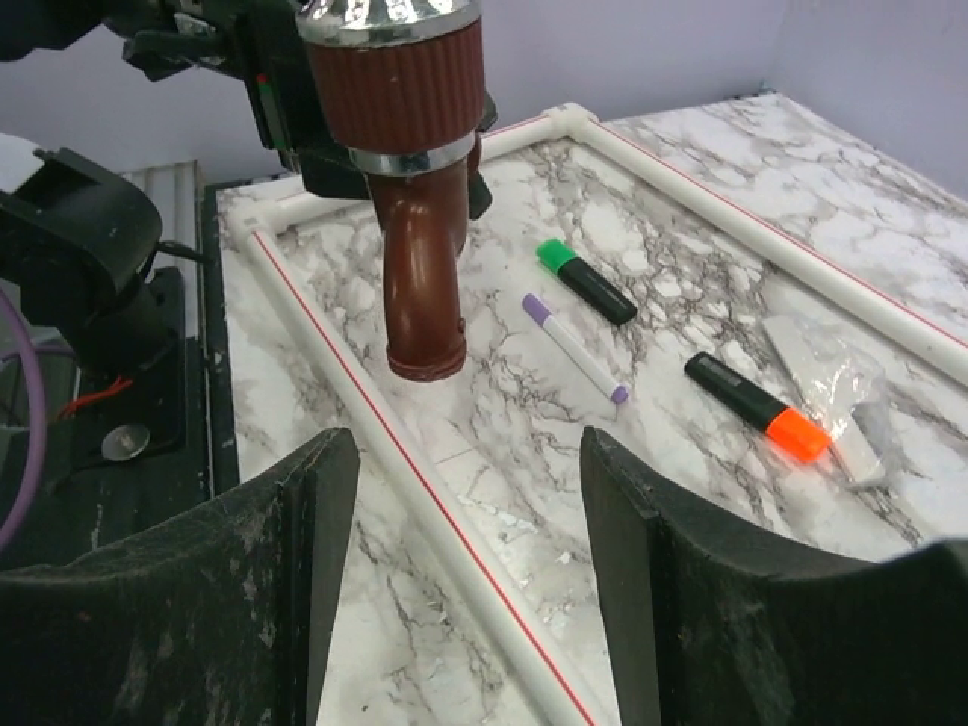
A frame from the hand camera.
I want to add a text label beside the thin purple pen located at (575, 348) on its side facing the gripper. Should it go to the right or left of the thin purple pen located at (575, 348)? left
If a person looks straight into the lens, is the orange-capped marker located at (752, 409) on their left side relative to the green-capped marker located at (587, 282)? yes
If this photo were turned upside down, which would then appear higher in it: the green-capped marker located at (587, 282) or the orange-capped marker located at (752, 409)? the orange-capped marker
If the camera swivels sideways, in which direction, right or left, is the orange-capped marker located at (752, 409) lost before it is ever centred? left
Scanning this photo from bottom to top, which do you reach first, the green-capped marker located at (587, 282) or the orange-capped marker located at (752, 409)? the orange-capped marker
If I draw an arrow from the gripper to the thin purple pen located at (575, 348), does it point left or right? right
